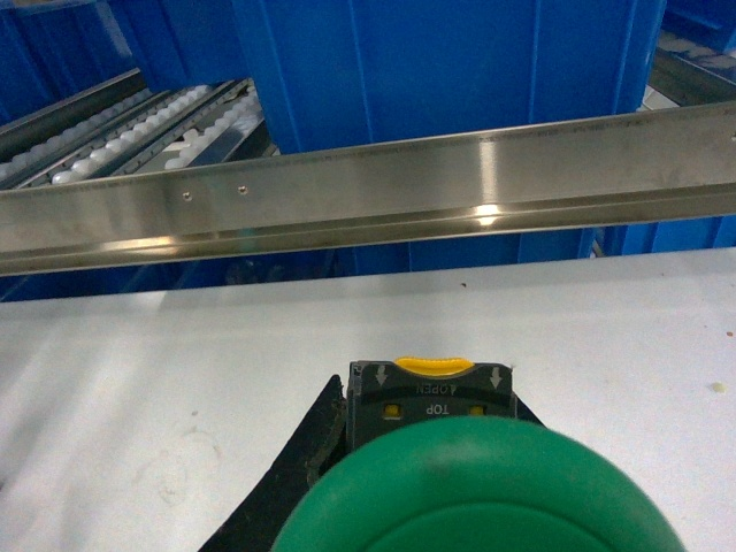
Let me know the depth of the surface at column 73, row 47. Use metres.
Measured from the camera, the surface at column 73, row 47 is 0.888m away.
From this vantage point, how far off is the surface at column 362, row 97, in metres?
The surface at column 362, row 97 sits 0.382m from the camera.
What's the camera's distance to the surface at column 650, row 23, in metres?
The surface at column 650, row 23 has a depth from the camera of 0.332m.
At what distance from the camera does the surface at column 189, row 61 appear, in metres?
In camera coordinates, the surface at column 189, row 61 has a depth of 0.833m.
